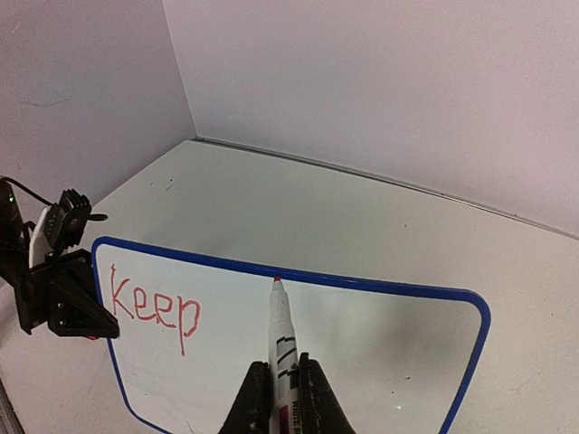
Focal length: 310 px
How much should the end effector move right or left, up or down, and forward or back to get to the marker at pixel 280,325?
Left 3 mm / up 5 mm / forward 18 mm
